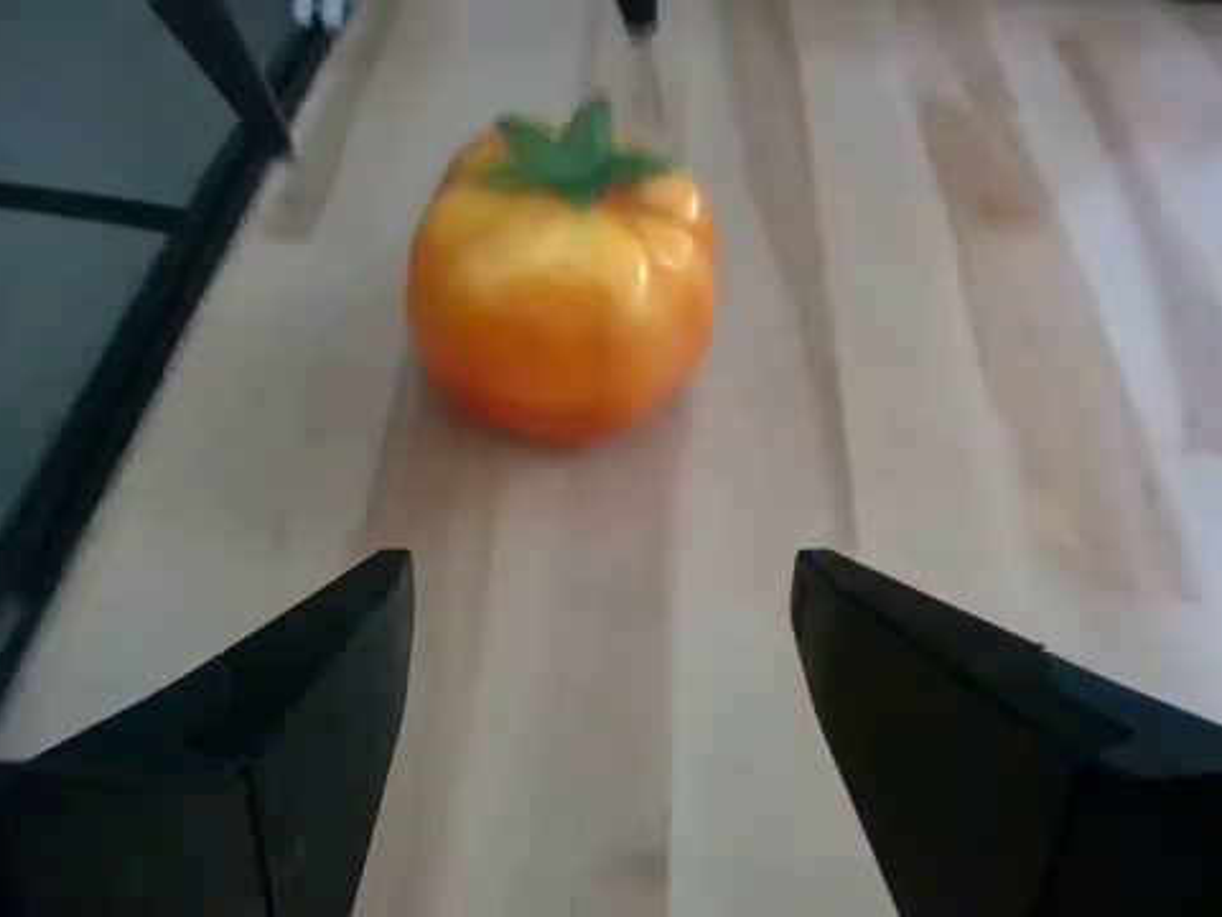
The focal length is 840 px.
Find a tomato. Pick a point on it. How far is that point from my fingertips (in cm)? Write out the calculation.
Where the fingertips would meet: at (629, 595), depth ≈ 10.9 cm
Tomato: at (563, 268), depth ≈ 17.7 cm
Forward = object depth - fingertip depth = 17.7 - 10.9 = 6.8 cm
Right of the fingertips ≈ -0.7 cm
Down from the fingertips ≈ -5.8 cm
Total distance = √(forward² + right² + down²) = √(6.8² + (-0.7)² + (-5.8)²) = 9.0 cm
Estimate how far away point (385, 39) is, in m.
0.333
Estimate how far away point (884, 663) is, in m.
0.084
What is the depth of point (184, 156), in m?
0.281
